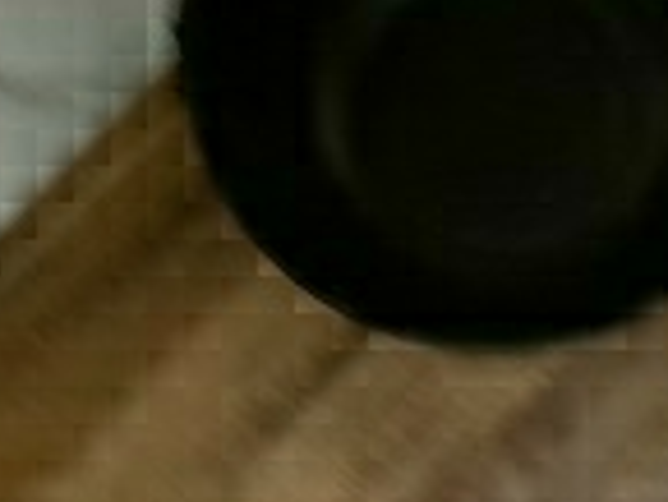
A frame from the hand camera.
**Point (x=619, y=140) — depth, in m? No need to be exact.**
0.44 m.

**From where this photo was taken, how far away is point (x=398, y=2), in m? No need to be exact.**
Roughly 0.46 m.

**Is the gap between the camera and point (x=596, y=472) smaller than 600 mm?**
yes

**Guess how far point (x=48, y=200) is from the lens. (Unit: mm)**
Roughly 469 mm from the viewpoint.

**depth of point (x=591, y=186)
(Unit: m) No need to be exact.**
Around 0.44 m.

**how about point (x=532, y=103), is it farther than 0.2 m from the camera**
yes

